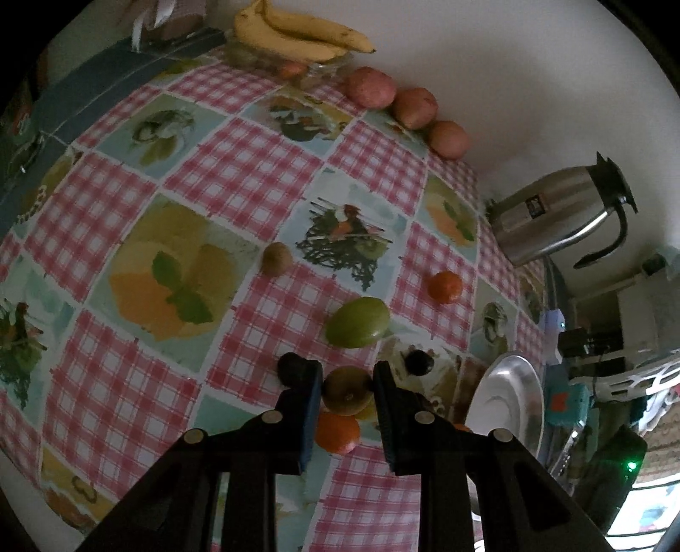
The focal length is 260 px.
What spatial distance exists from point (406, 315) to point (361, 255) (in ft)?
0.243

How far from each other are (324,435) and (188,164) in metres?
0.263

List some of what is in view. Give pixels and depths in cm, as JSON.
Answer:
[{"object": "brown kiwi", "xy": [347, 389], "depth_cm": 11.5}]

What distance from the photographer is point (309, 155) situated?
0.835 feet

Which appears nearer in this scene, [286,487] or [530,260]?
[286,487]

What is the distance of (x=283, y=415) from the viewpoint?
82 millimetres

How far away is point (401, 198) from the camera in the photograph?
0.298 meters

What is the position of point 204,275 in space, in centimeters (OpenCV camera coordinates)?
(-10.9, -1.8, 18.2)

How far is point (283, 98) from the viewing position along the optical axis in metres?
0.261

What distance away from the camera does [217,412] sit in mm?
160

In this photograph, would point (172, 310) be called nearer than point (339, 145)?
Yes

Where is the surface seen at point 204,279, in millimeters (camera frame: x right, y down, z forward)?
(-109, -15, 181)

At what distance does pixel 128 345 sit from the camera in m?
0.141

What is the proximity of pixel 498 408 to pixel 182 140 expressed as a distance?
0.505 metres

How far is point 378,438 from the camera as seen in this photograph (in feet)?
0.692

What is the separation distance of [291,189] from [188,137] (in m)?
0.132

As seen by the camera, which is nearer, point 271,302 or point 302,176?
point 271,302

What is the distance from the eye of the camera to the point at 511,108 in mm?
292
